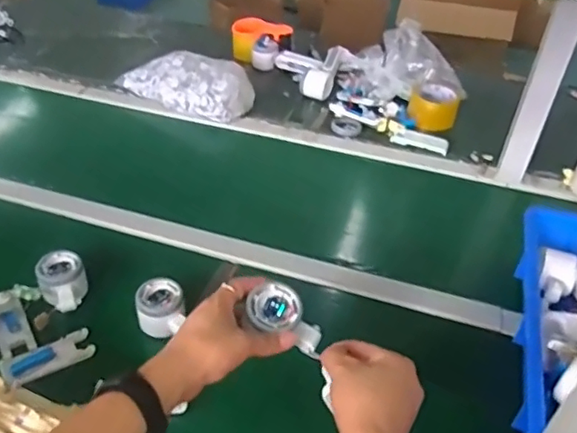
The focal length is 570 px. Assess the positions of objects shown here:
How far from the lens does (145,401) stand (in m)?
0.433

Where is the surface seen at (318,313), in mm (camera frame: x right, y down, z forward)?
(46, 156, 908)

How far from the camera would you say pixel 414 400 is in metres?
0.474

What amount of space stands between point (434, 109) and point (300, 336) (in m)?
0.768

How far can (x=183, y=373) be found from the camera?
1.504 feet

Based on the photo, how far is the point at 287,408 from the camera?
0.647 meters

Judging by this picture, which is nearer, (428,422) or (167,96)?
(428,422)

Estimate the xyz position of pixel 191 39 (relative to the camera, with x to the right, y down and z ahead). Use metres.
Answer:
(-0.278, -0.502, 1.606)

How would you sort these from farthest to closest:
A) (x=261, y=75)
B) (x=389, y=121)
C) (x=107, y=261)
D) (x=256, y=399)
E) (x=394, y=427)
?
(x=261, y=75)
(x=389, y=121)
(x=107, y=261)
(x=256, y=399)
(x=394, y=427)

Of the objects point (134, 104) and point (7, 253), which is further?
point (134, 104)

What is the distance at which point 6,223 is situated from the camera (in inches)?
34.20

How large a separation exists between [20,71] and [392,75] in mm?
894

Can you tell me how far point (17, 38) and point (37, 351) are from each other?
3.780 ft

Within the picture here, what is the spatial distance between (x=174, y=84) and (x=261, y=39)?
285 millimetres

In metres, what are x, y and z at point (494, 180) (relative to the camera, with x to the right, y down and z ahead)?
(0.373, -0.064, 1.052)

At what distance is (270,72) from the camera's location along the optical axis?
135.8cm

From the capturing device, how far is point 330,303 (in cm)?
90.8

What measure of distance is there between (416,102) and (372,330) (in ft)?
1.715

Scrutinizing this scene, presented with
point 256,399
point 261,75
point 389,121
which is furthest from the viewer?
point 261,75

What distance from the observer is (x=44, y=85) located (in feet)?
4.466

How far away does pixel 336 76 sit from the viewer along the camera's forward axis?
1.298 meters

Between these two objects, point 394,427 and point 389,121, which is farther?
point 389,121

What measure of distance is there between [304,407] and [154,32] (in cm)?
122.8
